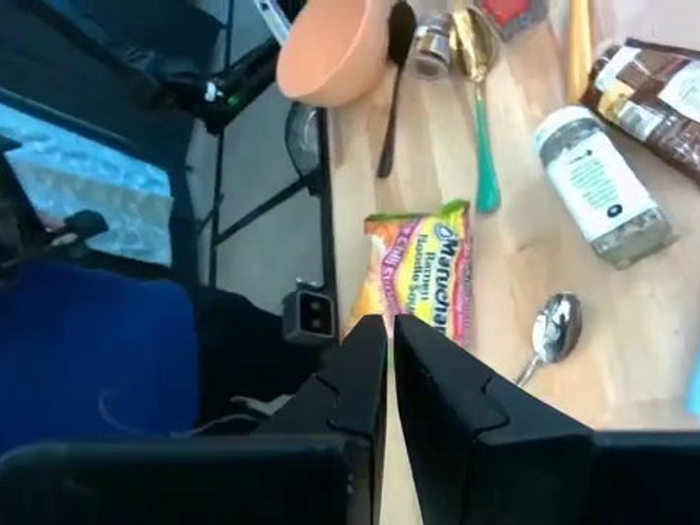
**Question:** Is the spot at pixel 47,183 less than 110 centimetres out from the lens? (Y/N)
**Answer:** N.

**Question:** Is the spot at pixel 188,178 less than 200 centimetres out from the lens? (Y/N)
**Answer:** N.

**Question:** Is the spot at pixel 635,492 less than 2 centimetres out from the lens? (Y/N)
**Answer:** N.

**Question:** Is the spot at pixel 366,130 less than 20 centimetres out from the lens? (Y/N)
**Answer:** N.

**Question:** Is the spot at pixel 114,162 less than 500 centimetres out from the lens? (Y/N)
**Answer:** Y.

**Question:** Is the spot at pixel 134,242 less than 300 centimetres out from the lens? (Y/N)
**Answer:** Y.

